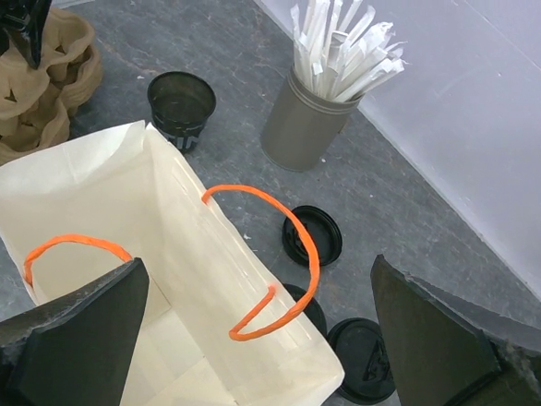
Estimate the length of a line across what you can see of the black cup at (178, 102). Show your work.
Physical size ≈ 9.3 cm
Opposite edges: (154, 78), (203, 127)
Size in pixels = √((203 − 154)² + (127 − 78)²) = 69 px
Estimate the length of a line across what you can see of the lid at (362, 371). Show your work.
Physical size ≈ 8.7 cm
Opposite edges: (349, 319), (370, 404)
Size in pixels = √((370 − 349)² + (404 − 319)²) = 88 px
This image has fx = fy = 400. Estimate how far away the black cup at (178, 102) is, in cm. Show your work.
Distance from the camera = focal length × physical size / size in pixels = 400 × 9.3 / 69 = 53.9 cm
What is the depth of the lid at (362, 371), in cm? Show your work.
Distance from the camera = focal length × physical size / size in pixels = 400 × 8.7 / 88 = 39.5 cm
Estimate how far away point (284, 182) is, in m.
0.623
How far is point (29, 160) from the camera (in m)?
0.240
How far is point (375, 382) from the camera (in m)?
0.409
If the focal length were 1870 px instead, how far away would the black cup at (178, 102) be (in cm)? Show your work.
Distance from the camera = focal length × physical size / size in pixels = 1870 × 9.3 / 69 = 252.0 cm
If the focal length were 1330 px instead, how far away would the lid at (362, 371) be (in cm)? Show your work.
Distance from the camera = focal length × physical size / size in pixels = 1330 × 8.7 / 88 = 131.5 cm
